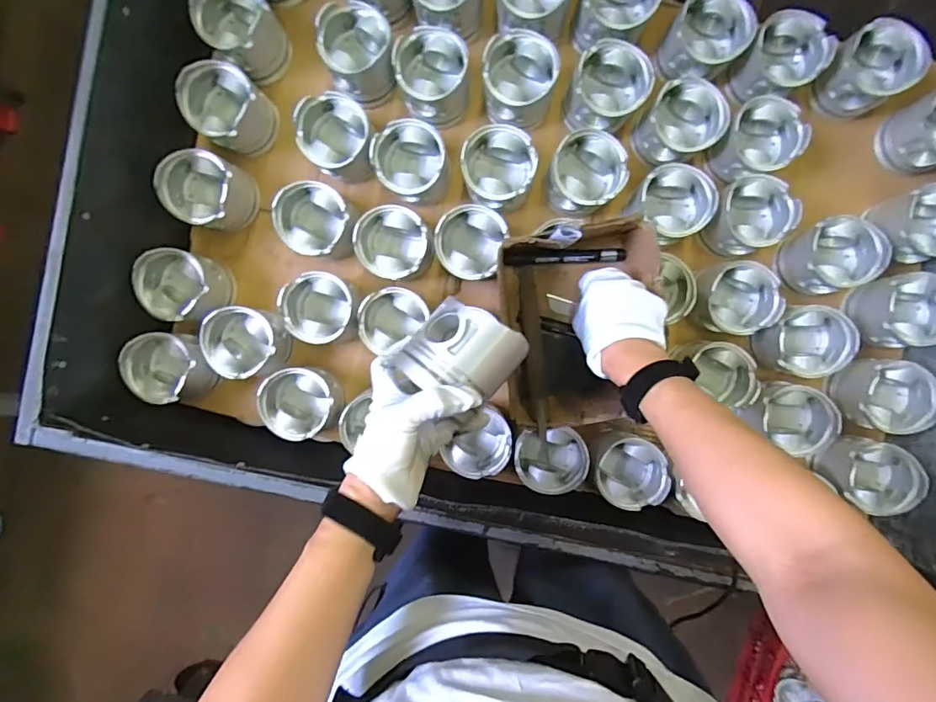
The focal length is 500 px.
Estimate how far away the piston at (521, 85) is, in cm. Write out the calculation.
Edge pixels: (522, 29), (522, 128)
Physical span ≈ 13.2 cm
Span in the image = 128 − 29 = 99 px
Depth = focal length × physical span ÷ span in the image = 500 × 13.2 ÷ 99 = 66.7 cm
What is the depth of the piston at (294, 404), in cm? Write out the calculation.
Edge pixels: (256, 404), (343, 404)
Physical span ≈ 11.7 cm
Span in the image = 343 − 256 = 87 px
Depth = focal length × physical span ÷ span in the image = 500 × 11.7 ÷ 87 = 67.2 cm
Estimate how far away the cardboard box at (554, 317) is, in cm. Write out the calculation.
Edge pixels: (575, 221), (575, 427)
Physical span ≈ 24.2 cm
Span in the image = 427 − 221 = 206 px
Depth = focal length × physical span ÷ span in the image = 500 × 24.2 ÷ 206 = 58.7 cm
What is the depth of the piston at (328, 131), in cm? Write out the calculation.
Edge pixels: (335, 92), (335, 178)
Physical span ≈ 11.5 cm
Span in the image = 178 − 92 = 86 px
Depth = focal length × physical span ÷ span in the image = 500 × 11.5 ÷ 86 = 66.9 cm
